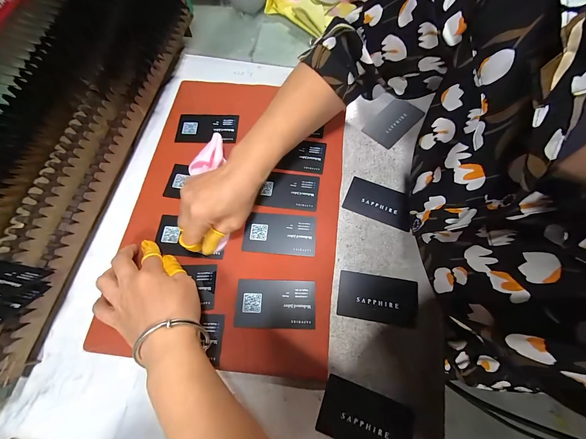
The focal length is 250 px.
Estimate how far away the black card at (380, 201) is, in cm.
32.6
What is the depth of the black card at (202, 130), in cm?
36.6
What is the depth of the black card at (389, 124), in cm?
36.9
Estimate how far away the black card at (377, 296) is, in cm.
28.5
